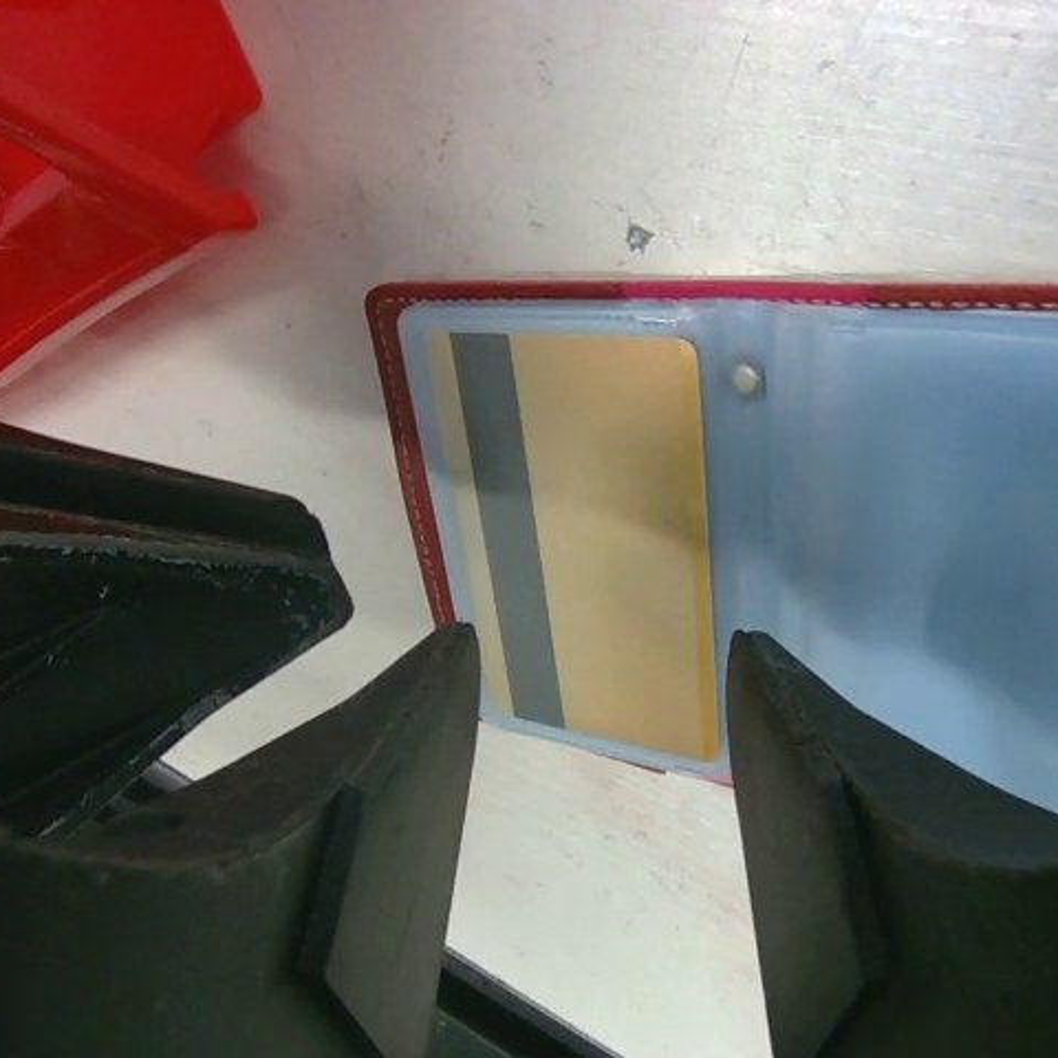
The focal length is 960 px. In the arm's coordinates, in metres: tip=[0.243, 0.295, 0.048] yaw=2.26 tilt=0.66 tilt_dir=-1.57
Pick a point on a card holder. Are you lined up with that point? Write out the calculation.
Card holder: at (920, 490)
Where the gripper would land if it went straight down: (695, 554)
Error right in the picture ≈ 0.037 m
Error up in the picture ≈ 0.020 m
Picture right, in the arm's axes = (cos(yaw), sin(yaw)) = (cos(2.26), sin(2.26)) = (-0.636, 0.772)
Picture up, in the arm's axes = (-sin(yaw), cos(yaw)) = (-0.772, -0.636)
Move = error right * picture right + error up * picture up = 0.037 * (-0.636, 0.772) + 0.020 * (-0.772, -0.636) = (-0.039, 0.016) m
New position = tip + move = (0.243, 0.295) + (-0.039, 0.016) = (0.204, 0.311) m
Length of the move = sqrt((-0.039)^2 + 0.016^2) = 0.042 m
Lined up (within 0.02 m)? 0.042 >= 0.02, so no
